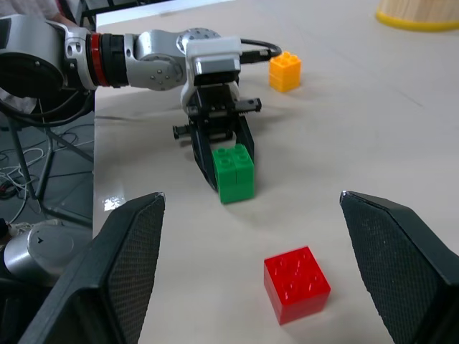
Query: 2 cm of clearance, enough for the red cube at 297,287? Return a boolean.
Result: false
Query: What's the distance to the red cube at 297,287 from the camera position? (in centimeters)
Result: 16.9
